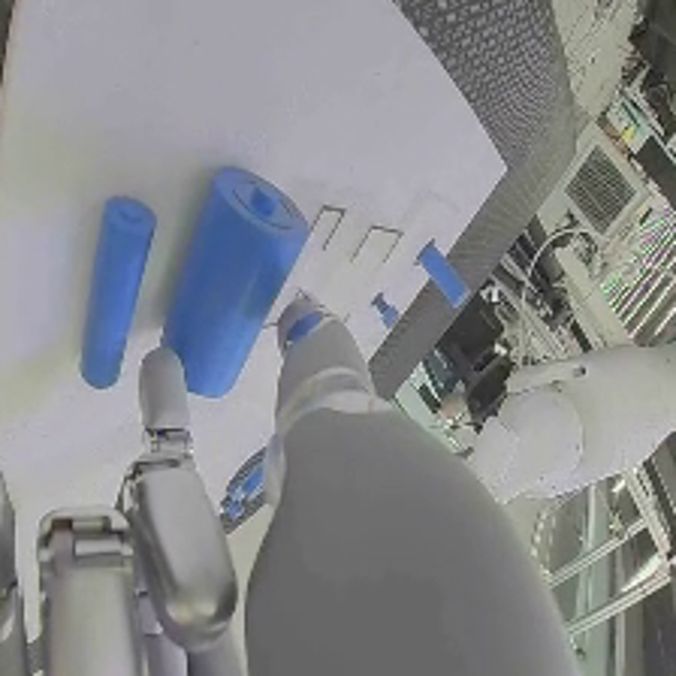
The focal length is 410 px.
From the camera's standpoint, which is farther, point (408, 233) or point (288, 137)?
point (408, 233)

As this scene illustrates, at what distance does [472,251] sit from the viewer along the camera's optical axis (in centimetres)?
48.8

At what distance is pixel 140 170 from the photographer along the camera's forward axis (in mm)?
104

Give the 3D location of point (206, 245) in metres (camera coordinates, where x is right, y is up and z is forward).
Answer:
(-0.038, 0.023, 0.118)

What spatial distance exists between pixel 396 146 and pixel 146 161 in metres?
0.132

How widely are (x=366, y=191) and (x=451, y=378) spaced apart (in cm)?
183.4

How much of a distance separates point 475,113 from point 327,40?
0.516 ft

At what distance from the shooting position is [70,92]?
0.076 m

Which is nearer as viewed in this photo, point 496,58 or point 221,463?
point 496,58

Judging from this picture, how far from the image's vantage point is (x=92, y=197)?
95 mm

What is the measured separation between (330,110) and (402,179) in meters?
0.087

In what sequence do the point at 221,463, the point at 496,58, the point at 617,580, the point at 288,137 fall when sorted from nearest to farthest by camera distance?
1. the point at 288,137
2. the point at 496,58
3. the point at 221,463
4. the point at 617,580

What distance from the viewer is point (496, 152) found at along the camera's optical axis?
330 mm

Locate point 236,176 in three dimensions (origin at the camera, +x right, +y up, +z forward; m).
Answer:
(-0.030, 0.041, 0.123)

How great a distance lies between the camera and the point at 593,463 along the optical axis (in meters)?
0.388

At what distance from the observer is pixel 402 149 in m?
0.207

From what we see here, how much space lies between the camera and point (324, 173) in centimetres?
17.1

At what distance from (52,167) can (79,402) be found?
0.273 feet

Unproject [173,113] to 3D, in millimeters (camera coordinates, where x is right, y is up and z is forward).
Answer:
(-42, 51, 102)

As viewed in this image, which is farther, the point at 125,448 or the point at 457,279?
the point at 457,279

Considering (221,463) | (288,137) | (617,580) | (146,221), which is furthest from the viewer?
(617,580)

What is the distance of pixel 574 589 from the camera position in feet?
7.317

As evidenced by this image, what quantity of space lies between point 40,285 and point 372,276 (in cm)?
21.7
